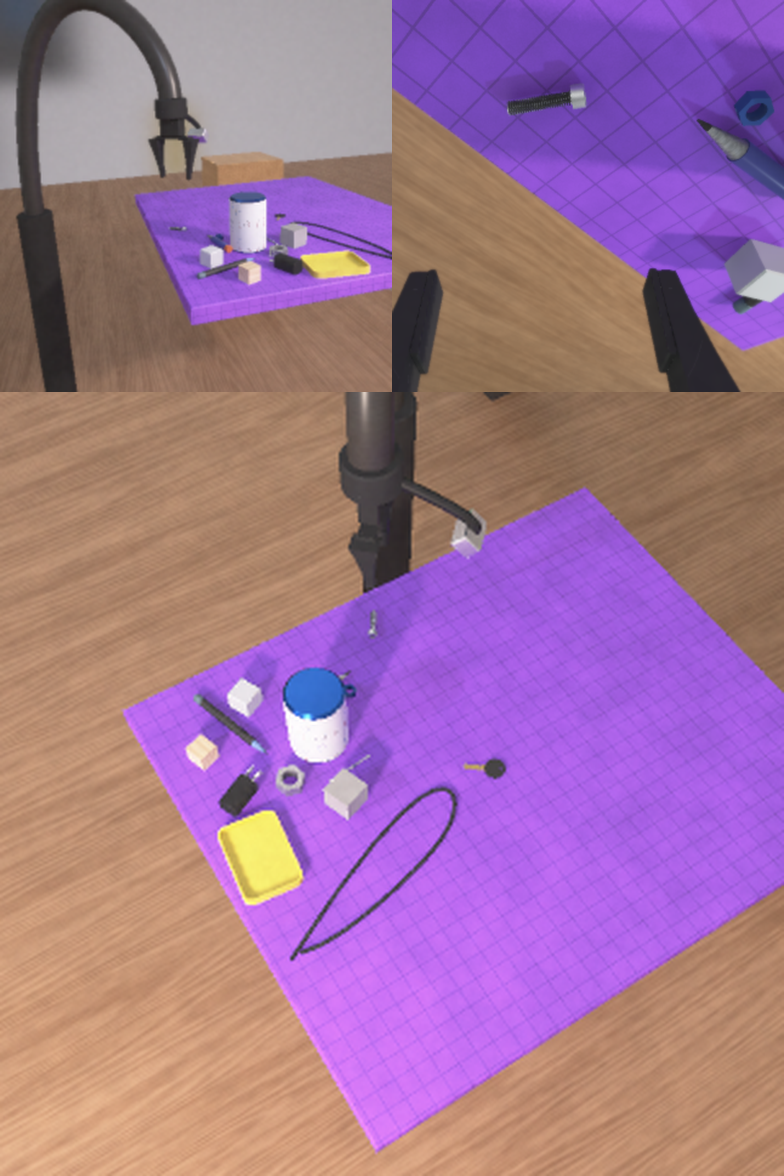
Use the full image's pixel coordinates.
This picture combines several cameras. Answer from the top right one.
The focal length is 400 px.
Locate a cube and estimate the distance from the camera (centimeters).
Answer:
(761, 271), 28.8 centimeters

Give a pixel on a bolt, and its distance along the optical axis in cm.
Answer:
(549,101), 21.1 cm

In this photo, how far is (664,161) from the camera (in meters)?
0.255

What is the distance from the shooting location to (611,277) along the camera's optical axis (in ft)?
5.045

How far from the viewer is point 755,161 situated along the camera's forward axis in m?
0.242

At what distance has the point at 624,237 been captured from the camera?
29.8 cm

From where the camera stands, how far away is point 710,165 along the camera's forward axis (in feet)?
0.853

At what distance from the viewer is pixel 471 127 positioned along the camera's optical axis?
0.743 feet

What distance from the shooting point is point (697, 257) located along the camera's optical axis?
1.047ft

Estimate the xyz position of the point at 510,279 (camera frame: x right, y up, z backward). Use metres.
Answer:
(-0.298, -0.323, -1.507)

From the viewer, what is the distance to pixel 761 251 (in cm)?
30.0

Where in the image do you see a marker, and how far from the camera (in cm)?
(761, 168), 24.5 cm

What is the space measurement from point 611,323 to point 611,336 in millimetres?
117

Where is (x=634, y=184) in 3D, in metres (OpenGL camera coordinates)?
(0.029, 0.007, -0.264)

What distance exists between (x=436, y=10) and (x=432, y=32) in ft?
0.034

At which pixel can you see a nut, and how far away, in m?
[759,112], 0.234 m
